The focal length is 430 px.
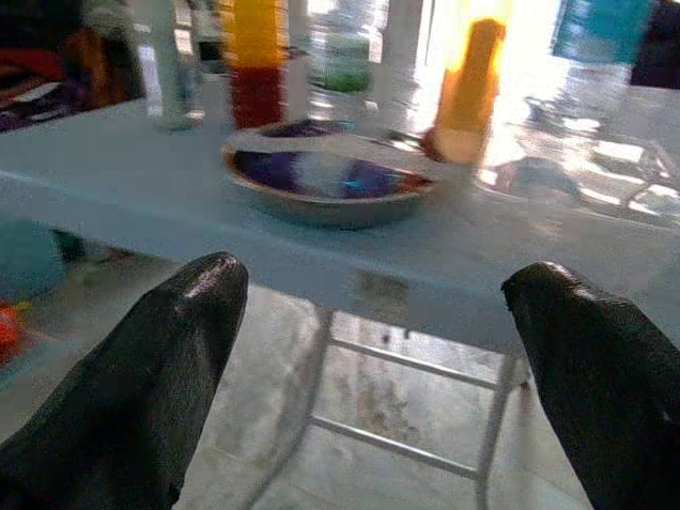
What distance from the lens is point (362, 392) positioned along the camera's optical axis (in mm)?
1058

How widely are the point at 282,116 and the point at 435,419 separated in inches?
31.97

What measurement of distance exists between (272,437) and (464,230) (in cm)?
83.3

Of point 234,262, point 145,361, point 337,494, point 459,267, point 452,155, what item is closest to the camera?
point 145,361

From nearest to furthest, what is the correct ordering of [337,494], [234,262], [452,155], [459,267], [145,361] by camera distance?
[145,361]
[234,262]
[459,267]
[452,155]
[337,494]

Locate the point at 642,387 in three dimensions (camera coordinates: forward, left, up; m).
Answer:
(0.061, -0.042, -0.019)

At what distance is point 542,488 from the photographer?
2.850ft

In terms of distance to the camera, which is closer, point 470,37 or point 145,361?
point 145,361

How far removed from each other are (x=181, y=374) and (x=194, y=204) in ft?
0.820

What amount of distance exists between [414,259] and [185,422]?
0.615 feet

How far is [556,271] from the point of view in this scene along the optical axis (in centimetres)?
9.2

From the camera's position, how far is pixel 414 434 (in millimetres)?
960

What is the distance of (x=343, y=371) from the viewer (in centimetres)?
111.3

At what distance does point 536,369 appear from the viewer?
89 mm

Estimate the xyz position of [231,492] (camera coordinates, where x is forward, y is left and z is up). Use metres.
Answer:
(0.859, 0.214, -0.469)

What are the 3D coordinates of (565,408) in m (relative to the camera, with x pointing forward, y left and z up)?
(0.078, -0.040, -0.028)

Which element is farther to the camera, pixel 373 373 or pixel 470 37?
pixel 373 373

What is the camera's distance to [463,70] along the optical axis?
0.342 meters

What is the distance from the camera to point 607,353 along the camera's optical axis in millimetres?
68

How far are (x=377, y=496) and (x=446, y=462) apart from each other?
157mm

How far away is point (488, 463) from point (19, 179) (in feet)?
3.022

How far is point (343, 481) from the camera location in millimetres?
879

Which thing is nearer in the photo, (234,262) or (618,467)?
(618,467)
